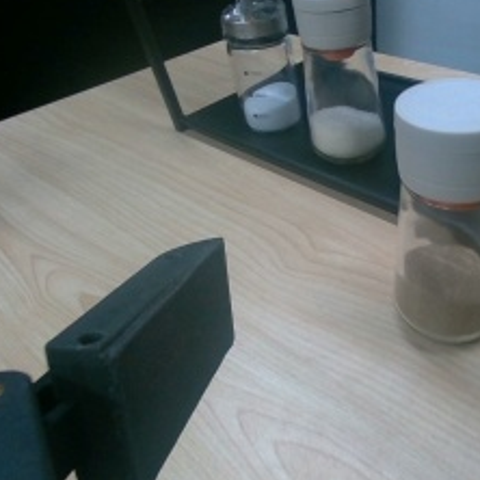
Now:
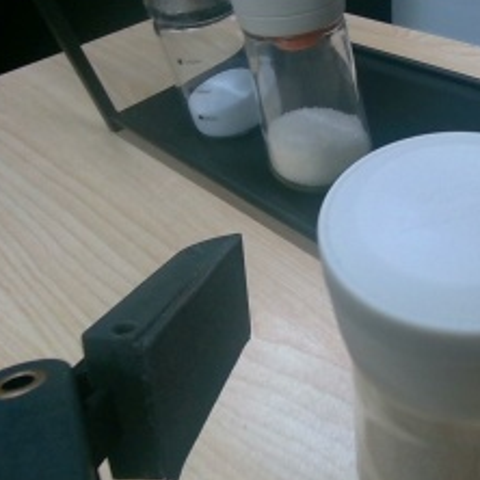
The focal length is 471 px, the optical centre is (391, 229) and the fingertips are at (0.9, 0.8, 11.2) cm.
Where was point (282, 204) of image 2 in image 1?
[323, 169]
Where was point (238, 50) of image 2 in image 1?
[283, 67]
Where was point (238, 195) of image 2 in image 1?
[287, 169]
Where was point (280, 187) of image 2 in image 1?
[320, 160]
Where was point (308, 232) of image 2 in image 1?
[342, 186]
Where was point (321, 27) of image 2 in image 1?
[355, 44]
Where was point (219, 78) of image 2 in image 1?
[268, 88]
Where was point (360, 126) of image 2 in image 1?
[378, 119]
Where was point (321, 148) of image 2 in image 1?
[352, 129]
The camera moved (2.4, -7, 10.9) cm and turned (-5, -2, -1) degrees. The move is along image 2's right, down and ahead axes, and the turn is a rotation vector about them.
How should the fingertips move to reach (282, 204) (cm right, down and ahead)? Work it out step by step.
Match in image 1: (323, 169)
Lens distortion: small
With the camera's turn undone = (323, 169) rotated by (5, 2, 1) degrees = (340, 126)
Disparity in y = 126 − 204 = -78 px
Pixels from centre = 126 − 229 = -103 px
Depth = (focal length × move down − pixels from centre × move ahead) / disparity = (471 × (-7) − (-103) × 10.9) / (-78) = (-3297 − (-1122.7)) / (-78) = -2174.3 / (-78) = 27.9 cm
Right of the camera = (x − centre x) × depth / focal length = (282 − 391) × 27.9 / 471 = -6.5 cm
Down from the camera = (y − centre y) × depth / focal length = (204 − 229) × 27.9 / 471 = -1.5 cm
Offset = (right, down, depth) − fingertips = (-6.5, -1.5, 27.9) − (0.9, 0.8, 11.2) = (-7.4, -2.3, 16.7) cm
If I closed now, would that point be between the fingertips? no
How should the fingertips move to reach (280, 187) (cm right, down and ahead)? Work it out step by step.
Match in image 1: (320, 160)
Lens distortion: small
With the camera's turn undone = (320, 160) rotated by (5, 2, 1) degrees = (337, 117)
Disparity in y = 117 − 187 = -70 px
Pixels from centre = 117 − 229 = -112 px
Depth = (focal length × move down − pixels from centre × move ahead) / disparity = (471 × (-7) − (-112) × 10.9) / (-70) = (-3297 − (-1220.8)) / (-70) = -2076.2 / (-70) = 29.7 cm
Right of the camera = (x − centre x) × depth / focal length = (280 − 391) × 29.7 / 471 = -7.0 cm
Down from the camera = (y − centre y) × depth / focal length = (187 − 229) × 29.7 / 471 = -2.6 cm
Offset = (right, down, depth) − fingertips = (-7.0, -2.6, 29.7) − (0.9, 0.8, 11.2) = (-7.9, -3.4, 18.5) cm
If I closed now, would that point be between the fingertips? no
